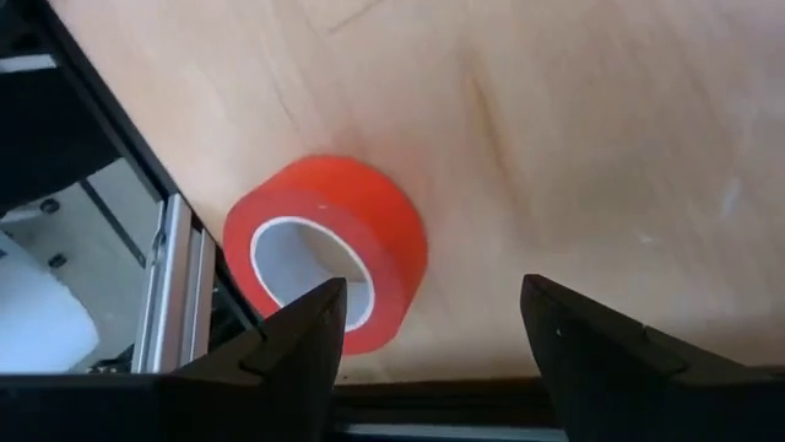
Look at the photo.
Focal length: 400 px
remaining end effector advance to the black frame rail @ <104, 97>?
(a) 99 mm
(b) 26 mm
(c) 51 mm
(c) 51 mm
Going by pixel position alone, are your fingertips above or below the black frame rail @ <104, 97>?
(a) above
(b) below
(b) below
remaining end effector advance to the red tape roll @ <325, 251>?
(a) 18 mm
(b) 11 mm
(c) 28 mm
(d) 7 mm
(c) 28 mm
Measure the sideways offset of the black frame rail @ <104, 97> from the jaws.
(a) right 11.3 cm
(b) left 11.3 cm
(b) left 11.3 cm
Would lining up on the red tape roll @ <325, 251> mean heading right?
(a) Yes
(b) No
(b) No
